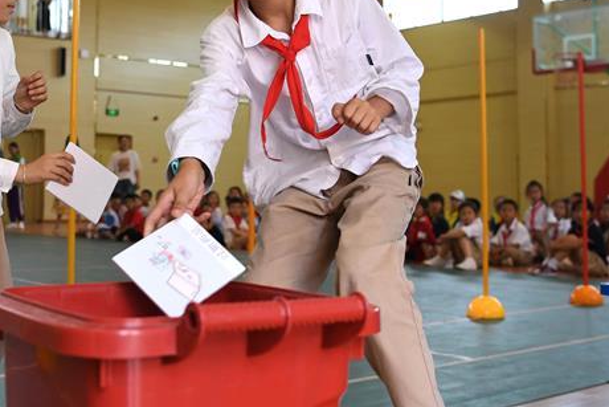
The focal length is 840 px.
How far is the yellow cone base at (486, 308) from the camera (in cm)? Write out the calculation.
Opposite edges: (466, 312), (505, 312)
Physical span ≈ 22.1 cm
Span in the image = 505 − 466 = 39 px
Distance = focal length × physical span / span in the image = 840 × 22.1 / 39 = 476.0 cm
